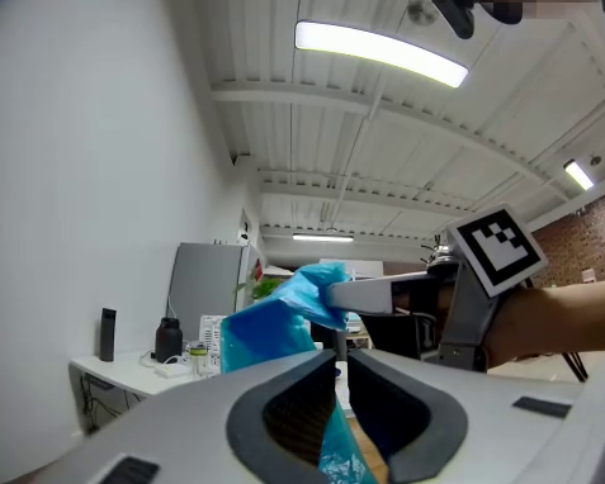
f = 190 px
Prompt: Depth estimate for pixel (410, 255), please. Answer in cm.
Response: 412.1 cm, roughly.

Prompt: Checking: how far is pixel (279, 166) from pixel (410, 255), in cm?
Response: ~358.0 cm

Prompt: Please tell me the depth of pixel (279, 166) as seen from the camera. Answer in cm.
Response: About 248.7 cm from the camera.

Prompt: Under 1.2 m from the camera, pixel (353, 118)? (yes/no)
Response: No.

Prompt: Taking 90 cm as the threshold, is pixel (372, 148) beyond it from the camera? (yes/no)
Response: Yes.

